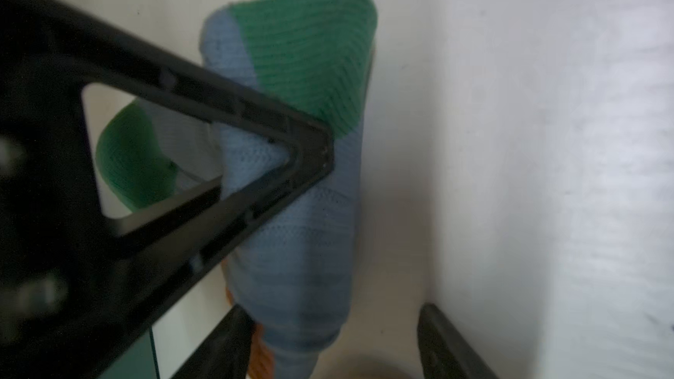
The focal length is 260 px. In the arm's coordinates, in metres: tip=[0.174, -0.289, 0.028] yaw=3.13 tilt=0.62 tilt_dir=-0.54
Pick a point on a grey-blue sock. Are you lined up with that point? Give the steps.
Grey-blue sock: pixel (306, 230)
Where the gripper would land, going straight down: (334, 321)
Offset right in the picture: about -0.004 m
Offset up in the picture: about 0.036 m
Picture right, in the arm's axes = (cos(yaw), sin(yaw)) = (cos(3.13), sin(3.13)) = (-1.000, 0.012)
Picture up, in the arm's axes = (-sin(yaw), cos(yaw)) = (-0.012, -1.000)
Move = offset right * picture right + offset up * picture up = -0.004 * (-1.000, 0.012) + 0.036 * (-0.012, -1.000) = (0.004, -0.036) m
Goal = tip + move = (0.174, -0.289) + (0.004, -0.036) = (0.178, -0.325) m
Distance to move = sqrt(0.004^2 + (-0.036)^2) = 0.036 m
Lined up (within 0.02 m)? 0.036 >= 0.02, so no
